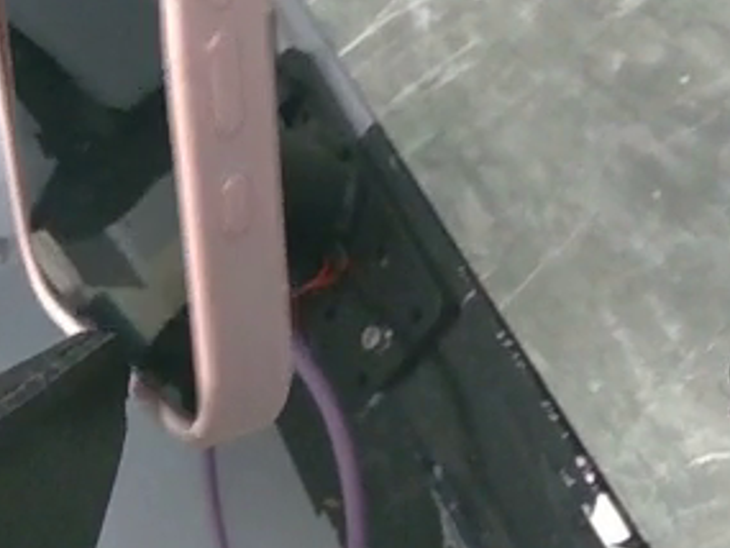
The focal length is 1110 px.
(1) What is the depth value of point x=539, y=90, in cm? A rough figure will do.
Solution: 46
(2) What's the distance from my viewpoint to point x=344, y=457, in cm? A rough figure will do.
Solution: 48
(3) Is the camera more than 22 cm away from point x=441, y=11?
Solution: yes
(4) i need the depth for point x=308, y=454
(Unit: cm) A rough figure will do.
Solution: 51
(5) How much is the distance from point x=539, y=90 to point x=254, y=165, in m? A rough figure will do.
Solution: 0.34
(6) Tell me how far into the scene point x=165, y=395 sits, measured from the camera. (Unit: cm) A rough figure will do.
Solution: 15
